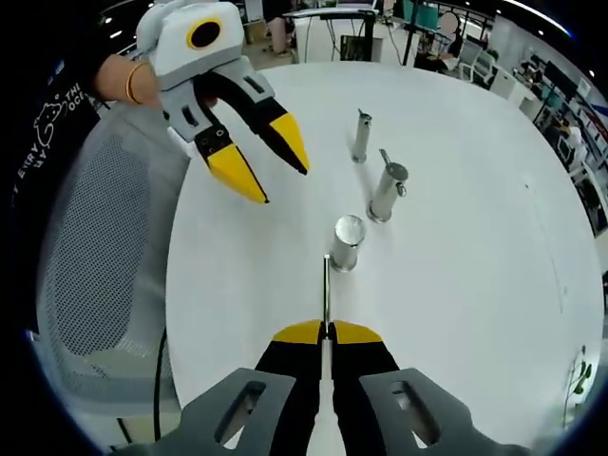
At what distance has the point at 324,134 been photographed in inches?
9.95

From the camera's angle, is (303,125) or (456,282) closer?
(456,282)

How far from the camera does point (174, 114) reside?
0.100m

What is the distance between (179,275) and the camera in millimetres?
176

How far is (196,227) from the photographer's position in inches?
7.87

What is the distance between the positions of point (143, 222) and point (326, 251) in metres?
0.258

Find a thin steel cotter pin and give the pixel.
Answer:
[326, 284]

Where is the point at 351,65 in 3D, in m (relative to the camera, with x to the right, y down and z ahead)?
(0.090, -0.439, 0.389)

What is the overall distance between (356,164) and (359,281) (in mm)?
136

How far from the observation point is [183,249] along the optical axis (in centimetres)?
18.9

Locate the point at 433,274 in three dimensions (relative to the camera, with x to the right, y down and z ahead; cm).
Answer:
(11.3, 4.1, 16.9)

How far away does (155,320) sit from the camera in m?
0.193

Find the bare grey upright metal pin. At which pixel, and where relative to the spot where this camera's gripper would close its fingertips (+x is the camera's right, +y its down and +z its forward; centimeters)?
(348, 243), offset (1.4, -5.5, -0.8)

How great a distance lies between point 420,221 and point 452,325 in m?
0.113

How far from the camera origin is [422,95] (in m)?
0.319

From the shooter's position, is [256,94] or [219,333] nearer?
[256,94]

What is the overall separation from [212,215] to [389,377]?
0.221 m

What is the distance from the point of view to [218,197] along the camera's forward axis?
0.707ft

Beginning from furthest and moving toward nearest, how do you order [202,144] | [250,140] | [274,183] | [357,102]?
[357,102] → [250,140] → [274,183] → [202,144]
